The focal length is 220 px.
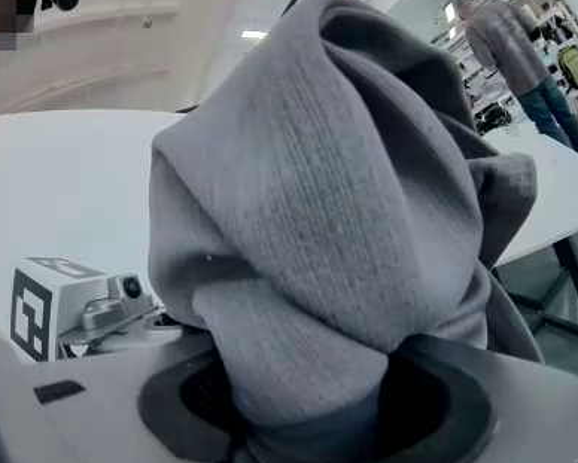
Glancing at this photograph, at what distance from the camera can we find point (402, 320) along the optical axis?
70mm

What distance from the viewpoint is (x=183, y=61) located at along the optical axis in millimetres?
4446

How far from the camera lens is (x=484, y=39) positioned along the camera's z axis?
2.793ft

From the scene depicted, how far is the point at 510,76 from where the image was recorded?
89.3 cm

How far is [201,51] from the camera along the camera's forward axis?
417.4cm
